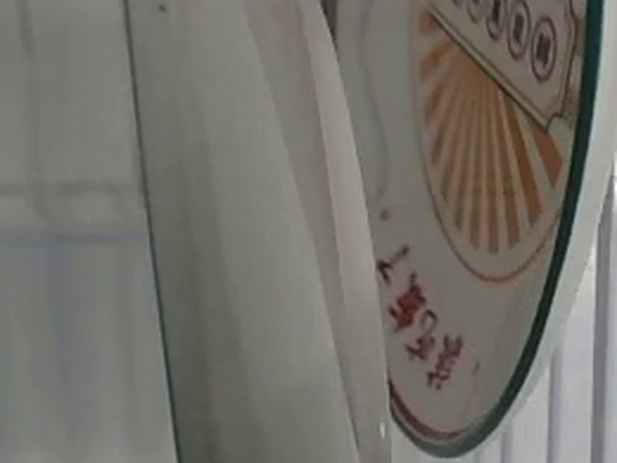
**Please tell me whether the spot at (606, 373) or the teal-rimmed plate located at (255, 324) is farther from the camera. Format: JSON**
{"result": "spot at (606, 373)"}

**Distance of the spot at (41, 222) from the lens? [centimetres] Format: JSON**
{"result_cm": 34.4}

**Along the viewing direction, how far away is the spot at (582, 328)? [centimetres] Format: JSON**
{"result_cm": 34.5}

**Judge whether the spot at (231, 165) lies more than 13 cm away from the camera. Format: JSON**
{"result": false}

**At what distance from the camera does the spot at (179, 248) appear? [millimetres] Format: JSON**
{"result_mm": 75}

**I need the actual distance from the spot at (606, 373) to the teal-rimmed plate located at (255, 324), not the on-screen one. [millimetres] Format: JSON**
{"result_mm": 296}

